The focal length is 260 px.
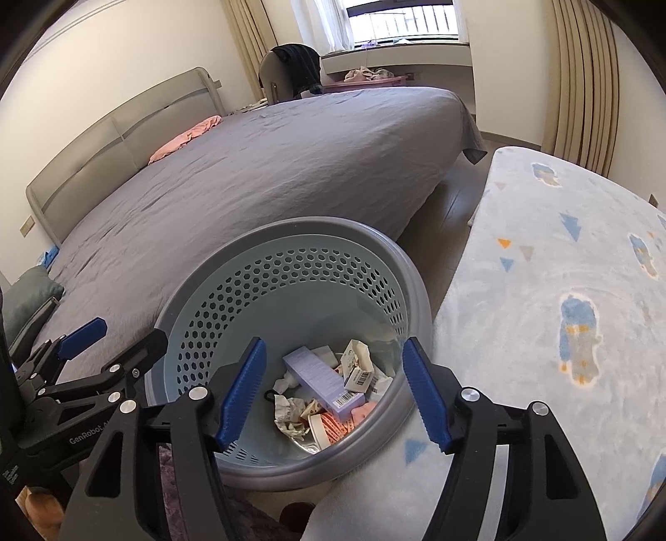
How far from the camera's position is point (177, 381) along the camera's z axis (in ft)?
0.690

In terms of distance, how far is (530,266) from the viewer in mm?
187

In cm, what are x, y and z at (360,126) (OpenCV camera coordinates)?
(5.7, -35.1, 48.9)

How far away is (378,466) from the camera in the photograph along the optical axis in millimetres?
123

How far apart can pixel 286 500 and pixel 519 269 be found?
63.6 cm

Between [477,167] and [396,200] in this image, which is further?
[477,167]

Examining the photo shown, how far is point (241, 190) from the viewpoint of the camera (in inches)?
14.44

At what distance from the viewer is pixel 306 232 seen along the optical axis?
0.922ft

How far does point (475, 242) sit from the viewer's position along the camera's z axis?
0.221 metres

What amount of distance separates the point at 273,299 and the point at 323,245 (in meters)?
0.112

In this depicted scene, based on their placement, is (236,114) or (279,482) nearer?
(279,482)

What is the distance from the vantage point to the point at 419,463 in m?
0.118

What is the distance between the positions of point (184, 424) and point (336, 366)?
374 mm

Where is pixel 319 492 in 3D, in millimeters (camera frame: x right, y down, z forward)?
(-34, 469, 437)

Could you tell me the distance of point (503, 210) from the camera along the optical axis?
9.58 inches

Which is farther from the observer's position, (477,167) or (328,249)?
(477,167)

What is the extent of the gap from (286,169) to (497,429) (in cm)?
42.7
